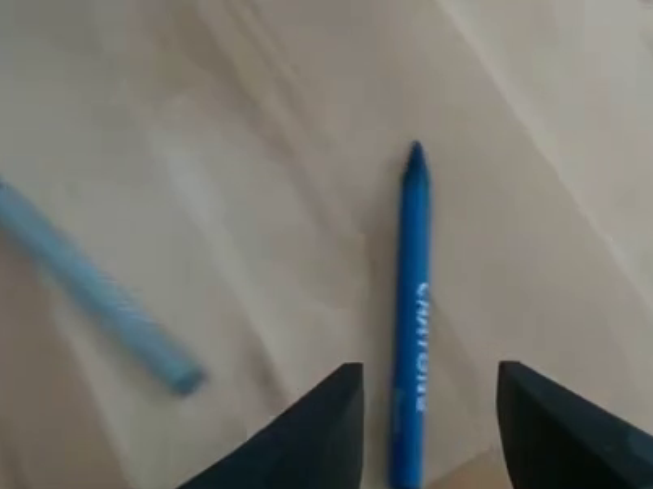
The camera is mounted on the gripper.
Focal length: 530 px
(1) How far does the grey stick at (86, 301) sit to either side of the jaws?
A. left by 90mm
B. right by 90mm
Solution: A.
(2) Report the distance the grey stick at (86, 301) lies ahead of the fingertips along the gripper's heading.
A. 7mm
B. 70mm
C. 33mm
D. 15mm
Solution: C.
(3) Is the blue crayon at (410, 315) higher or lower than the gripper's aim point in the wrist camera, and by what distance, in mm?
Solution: up by 3mm
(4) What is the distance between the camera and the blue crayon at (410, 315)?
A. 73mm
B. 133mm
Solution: B.
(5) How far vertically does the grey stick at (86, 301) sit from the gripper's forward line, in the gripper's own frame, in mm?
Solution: up by 5mm
